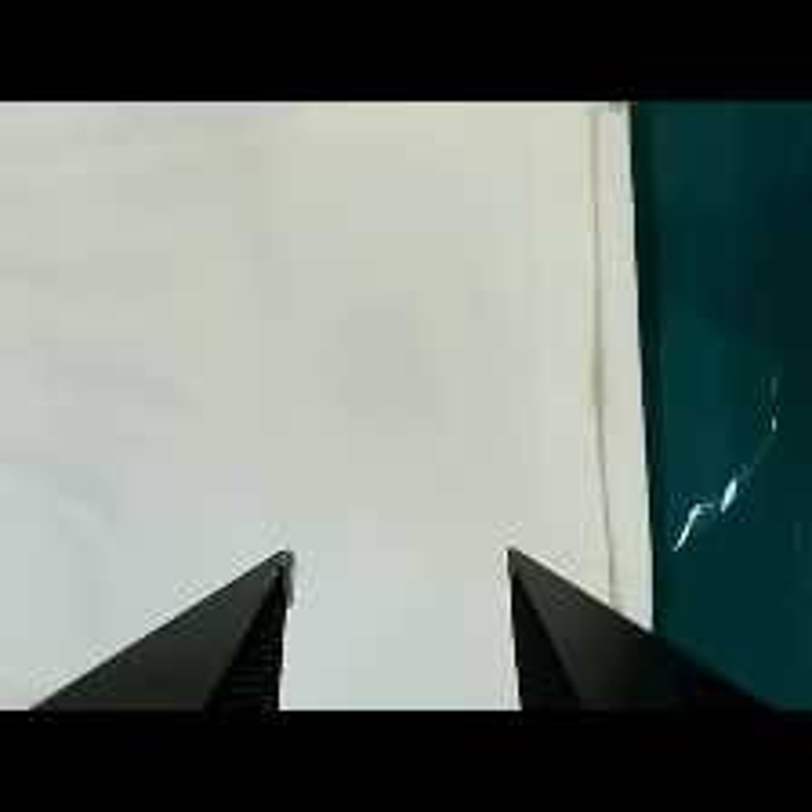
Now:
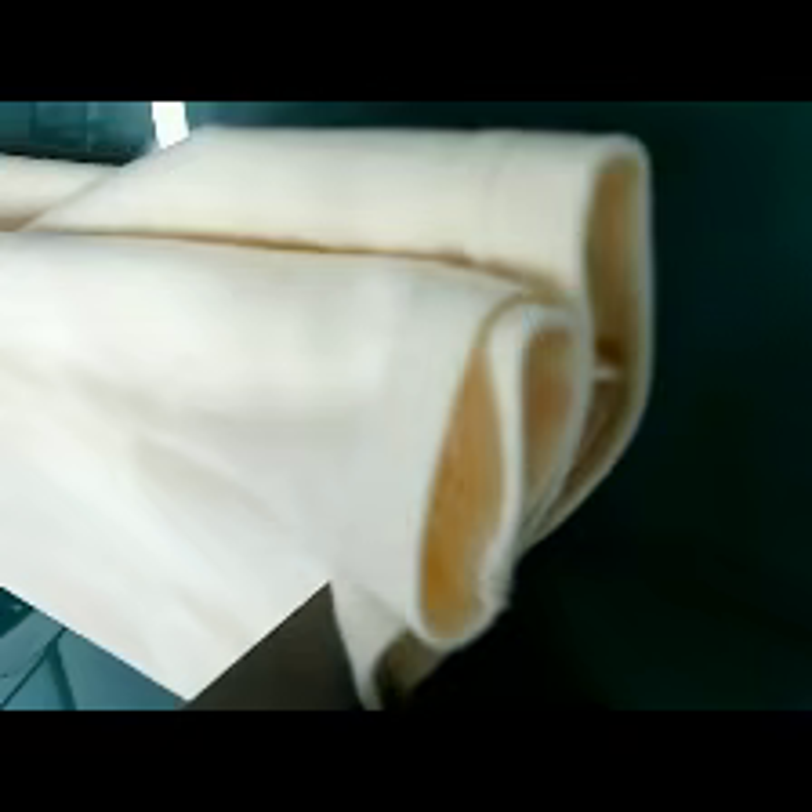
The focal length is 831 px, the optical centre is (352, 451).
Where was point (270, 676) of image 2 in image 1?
on the gripper
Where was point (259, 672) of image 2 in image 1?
on the gripper
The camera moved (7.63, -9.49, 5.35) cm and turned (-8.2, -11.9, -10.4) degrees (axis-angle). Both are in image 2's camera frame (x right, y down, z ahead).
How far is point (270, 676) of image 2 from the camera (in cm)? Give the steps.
In image 1: it moves with the camera, so can't triangulate
Depth ≈ 11.2 cm
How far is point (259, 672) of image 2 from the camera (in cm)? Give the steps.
In image 1: it moves with the camera, so can't triangulate
Depth ≈ 11.3 cm
